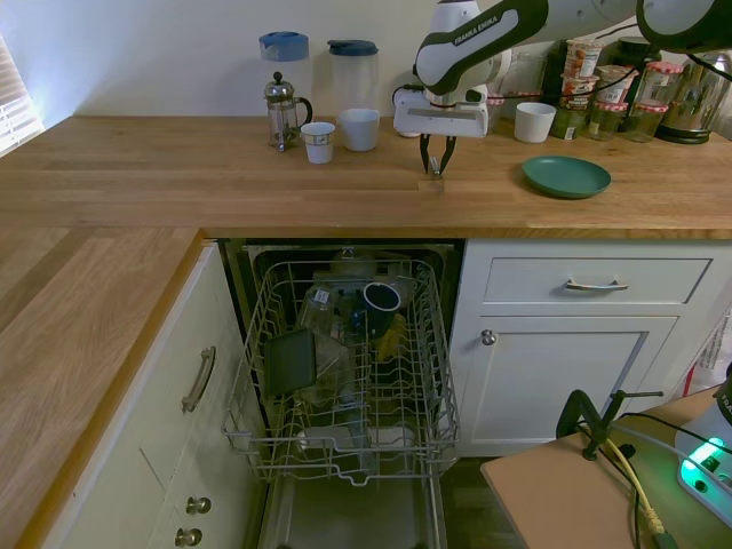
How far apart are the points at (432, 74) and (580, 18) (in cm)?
23.5
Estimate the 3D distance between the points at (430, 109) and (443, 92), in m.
0.171
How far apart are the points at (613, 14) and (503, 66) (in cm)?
23.7
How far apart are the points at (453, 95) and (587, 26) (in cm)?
31.4
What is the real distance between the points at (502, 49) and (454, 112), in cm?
27.3
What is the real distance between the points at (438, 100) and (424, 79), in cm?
13.5
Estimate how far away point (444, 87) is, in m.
0.766
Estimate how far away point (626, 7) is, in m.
0.560
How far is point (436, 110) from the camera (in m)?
0.944
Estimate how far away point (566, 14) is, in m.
0.599
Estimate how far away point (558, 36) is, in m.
0.632
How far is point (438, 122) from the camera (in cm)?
95.8
